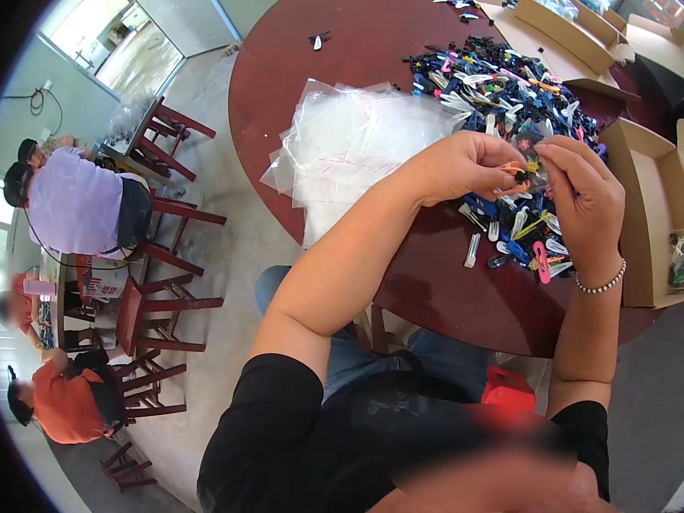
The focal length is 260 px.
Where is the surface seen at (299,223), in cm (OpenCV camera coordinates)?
(-5.9, -4.5, 36.0)

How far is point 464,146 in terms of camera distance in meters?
0.216

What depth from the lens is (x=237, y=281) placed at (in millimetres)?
1303

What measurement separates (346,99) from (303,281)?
0.933ft

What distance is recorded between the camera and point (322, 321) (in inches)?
11.33

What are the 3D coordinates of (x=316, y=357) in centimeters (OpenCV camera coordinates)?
(-3.2, 11.5, 28.5)

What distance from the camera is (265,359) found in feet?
0.828

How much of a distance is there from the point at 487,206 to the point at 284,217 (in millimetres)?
273

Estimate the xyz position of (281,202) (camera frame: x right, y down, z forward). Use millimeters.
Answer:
(-88, -77, 368)

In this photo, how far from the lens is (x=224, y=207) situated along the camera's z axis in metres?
1.415

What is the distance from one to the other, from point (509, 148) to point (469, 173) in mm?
69

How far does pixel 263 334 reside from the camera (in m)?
0.283

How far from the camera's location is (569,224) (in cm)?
15.5

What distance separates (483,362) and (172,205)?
1.536 meters

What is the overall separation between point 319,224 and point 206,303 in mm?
1109

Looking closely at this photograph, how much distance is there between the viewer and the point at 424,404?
249mm

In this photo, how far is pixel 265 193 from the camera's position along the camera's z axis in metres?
0.377
